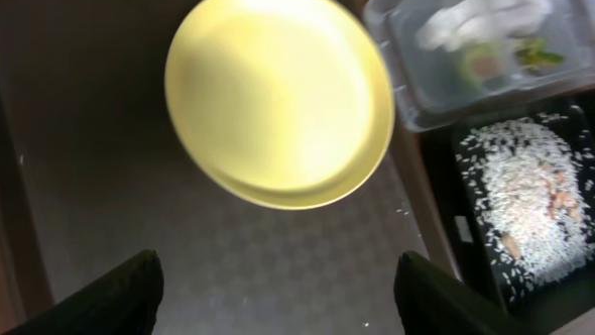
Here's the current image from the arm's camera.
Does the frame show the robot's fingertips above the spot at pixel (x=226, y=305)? yes
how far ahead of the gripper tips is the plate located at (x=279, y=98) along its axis 19.3 cm
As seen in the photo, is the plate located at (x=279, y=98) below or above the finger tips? above
